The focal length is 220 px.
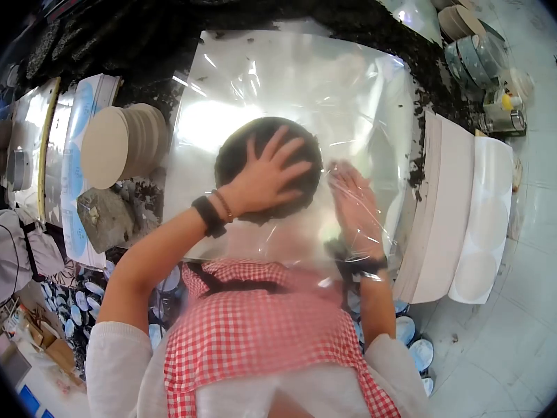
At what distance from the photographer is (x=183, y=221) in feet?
0.93

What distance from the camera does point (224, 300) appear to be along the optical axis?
0.23 m

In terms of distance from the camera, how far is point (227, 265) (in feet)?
1.29

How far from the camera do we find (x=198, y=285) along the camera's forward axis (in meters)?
0.38

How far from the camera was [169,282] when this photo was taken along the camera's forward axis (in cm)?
73.7

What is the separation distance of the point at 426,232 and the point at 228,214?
1.513ft

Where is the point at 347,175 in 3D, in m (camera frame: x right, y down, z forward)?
(0.128, -0.063, 0.386)

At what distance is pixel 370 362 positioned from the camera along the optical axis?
236 millimetres

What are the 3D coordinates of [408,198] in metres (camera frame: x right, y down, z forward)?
(0.312, -0.026, 0.446)

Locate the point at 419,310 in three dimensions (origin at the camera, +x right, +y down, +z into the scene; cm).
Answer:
(68.2, 49.8, 79.4)

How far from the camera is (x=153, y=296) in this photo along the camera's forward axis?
29.68 inches

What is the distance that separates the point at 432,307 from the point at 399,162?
2.521 feet

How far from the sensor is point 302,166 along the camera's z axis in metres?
0.34

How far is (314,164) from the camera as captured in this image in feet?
1.12
